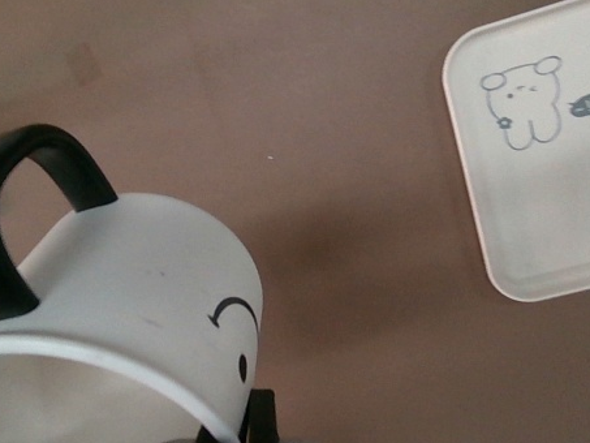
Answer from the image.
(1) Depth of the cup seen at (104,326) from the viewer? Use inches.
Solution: 4.7
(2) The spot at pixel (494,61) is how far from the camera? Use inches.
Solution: 15.3
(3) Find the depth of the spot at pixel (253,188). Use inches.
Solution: 16.6
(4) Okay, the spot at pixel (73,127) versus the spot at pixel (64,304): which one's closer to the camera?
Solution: spot at pixel (64,304)
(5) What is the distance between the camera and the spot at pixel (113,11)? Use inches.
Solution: 15.8
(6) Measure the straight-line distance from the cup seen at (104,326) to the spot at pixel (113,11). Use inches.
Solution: 14.1
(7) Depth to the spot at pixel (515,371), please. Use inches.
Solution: 17.1
